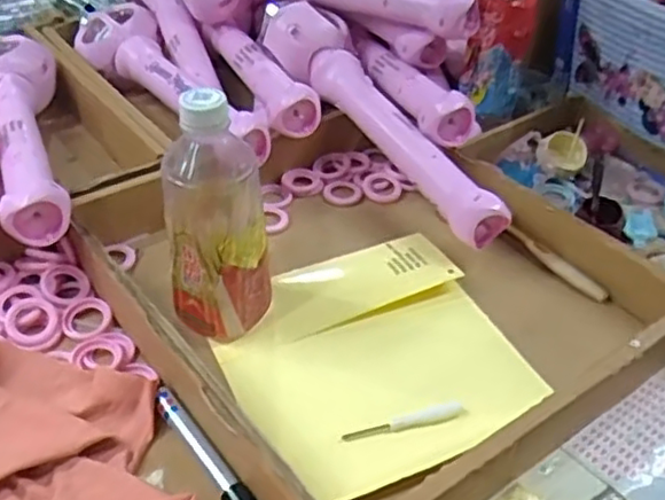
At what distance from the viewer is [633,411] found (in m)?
0.524

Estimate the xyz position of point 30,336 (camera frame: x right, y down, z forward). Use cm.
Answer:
(-22.1, 6.3, 53.1)

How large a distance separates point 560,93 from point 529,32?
5.05 inches

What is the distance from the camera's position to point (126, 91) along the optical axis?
0.798 metres

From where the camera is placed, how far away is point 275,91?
2.230 ft

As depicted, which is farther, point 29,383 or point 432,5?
point 432,5

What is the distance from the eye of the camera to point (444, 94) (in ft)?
2.171

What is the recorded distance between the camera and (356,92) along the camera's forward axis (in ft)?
2.321

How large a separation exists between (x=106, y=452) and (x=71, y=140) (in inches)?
15.81

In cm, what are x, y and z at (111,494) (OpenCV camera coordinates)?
(-13.1, 14.5, 43.0)

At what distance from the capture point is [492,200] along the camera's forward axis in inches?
23.26

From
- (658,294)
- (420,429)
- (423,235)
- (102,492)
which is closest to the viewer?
(102,492)

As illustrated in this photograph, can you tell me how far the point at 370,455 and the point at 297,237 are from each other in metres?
0.231

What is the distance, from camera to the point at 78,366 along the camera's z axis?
0.510m

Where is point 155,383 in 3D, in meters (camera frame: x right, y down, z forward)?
(-0.119, 0.089, 0.486)

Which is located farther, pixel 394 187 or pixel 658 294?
pixel 394 187

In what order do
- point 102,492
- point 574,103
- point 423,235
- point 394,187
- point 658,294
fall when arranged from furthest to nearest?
point 574,103 > point 394,187 > point 423,235 > point 658,294 > point 102,492

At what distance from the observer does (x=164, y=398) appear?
1.593 ft

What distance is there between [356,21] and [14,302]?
17.55 inches

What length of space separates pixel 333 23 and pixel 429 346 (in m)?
0.366

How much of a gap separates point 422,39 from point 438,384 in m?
0.349

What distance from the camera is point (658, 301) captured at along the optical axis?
1.901 feet
